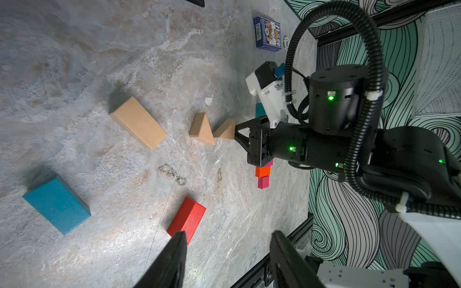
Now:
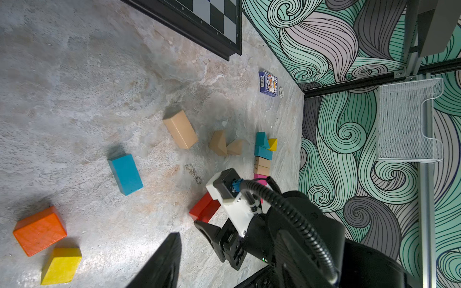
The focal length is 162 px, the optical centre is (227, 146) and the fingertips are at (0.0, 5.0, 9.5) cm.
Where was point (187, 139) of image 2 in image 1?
[149, 136]
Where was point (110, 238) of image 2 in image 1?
[64, 281]
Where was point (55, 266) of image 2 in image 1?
out of view
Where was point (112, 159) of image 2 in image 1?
[36, 187]
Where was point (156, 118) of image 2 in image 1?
[97, 114]
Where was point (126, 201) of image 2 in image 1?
[76, 232]
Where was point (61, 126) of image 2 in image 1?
out of view
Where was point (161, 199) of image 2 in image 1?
[131, 217]
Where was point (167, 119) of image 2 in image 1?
[111, 114]
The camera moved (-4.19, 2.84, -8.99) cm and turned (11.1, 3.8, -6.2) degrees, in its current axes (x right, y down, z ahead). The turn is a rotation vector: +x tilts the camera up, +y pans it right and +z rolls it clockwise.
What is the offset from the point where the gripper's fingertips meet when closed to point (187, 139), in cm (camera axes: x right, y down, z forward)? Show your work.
In image 1: (149, 136)
Lens distortion: small
With the camera's turn undone = (149, 136) rotated by (-11.1, -3.8, 6.2) degrees = (135, 158)
Disparity in x = 135 - 187 = -52 px
Pixels from centre = 135 - 227 = -92 px
Depth = (focal length * move right - pixels from centre * move ahead) / disparity = (162 * (-4.19) - (-92) * (-8.99)) / (-52) = (-678.78 - 827.08) / (-52) = -1505.86 / (-52) = 29.0 cm
Right of the camera = (x - centre x) * depth / focal length = (187 - 227) * 29.0 / 162 = -7.2 cm
Down from the camera = (y - centre y) * depth / focal length = (139 - 146) * 29.0 / 162 = -1.3 cm
Offset = (right, down, depth) - fingertips = (-7.2, -1.3, 29.0) - (0.0, 5.0, 9.5) = (-7.2, -6.3, 19.5) cm
If I closed now, would that point be between the fingertips? no
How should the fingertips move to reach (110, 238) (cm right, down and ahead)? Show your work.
In image 1: (64, 281)
Lens distortion: small
With the camera's turn undone = (64, 281) rotated by (-11.1, -3.8, 6.2) degrees = (-20, 335)
Disparity in x = -20 - 110 = -130 px
Pixels from centre = -20 - 227 = -247 px
Depth = (focal length * move right - pixels from centre * move ahead) / disparity = (162 * (-4.19) - (-247) * (-8.99)) / (-130) = (-678.78 - 2220.53) / (-130) = -2899.31 / (-130) = 22.3 cm
Right of the camera ≈ -16.2 cm
Down from the camera ≈ 11.8 cm
Offset = (right, down, depth) - fingertips = (-16.2, 11.8, 22.3) - (0.0, 5.0, 9.5) = (-16.2, 6.8, 12.8) cm
If I closed now, would that point be between the fingertips? no
